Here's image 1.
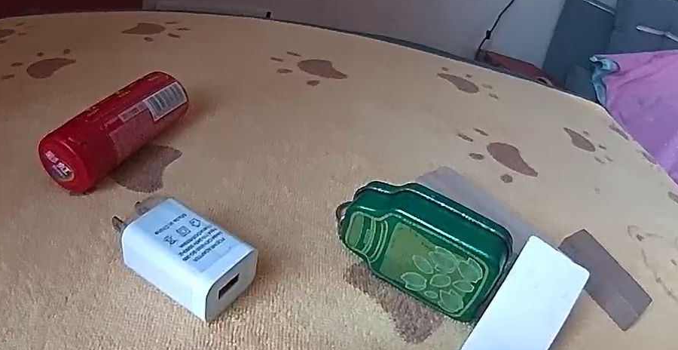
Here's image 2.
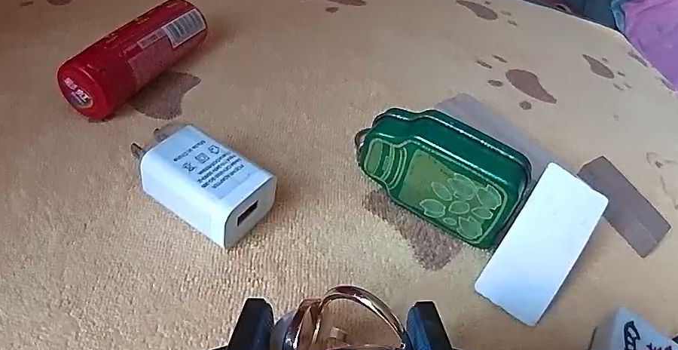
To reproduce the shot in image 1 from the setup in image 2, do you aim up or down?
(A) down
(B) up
B
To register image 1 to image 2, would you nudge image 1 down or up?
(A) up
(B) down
A
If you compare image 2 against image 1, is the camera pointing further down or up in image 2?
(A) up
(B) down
B
